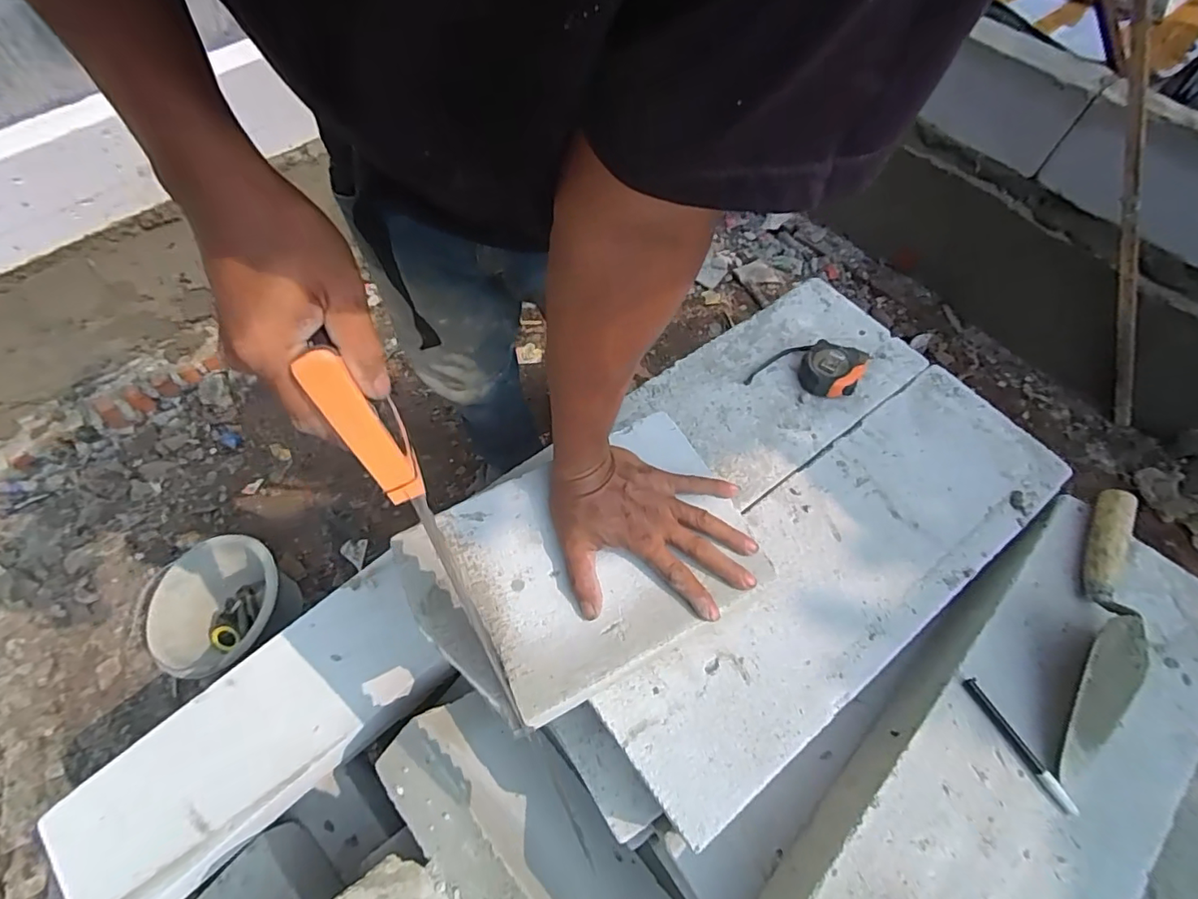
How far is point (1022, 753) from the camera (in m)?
0.50
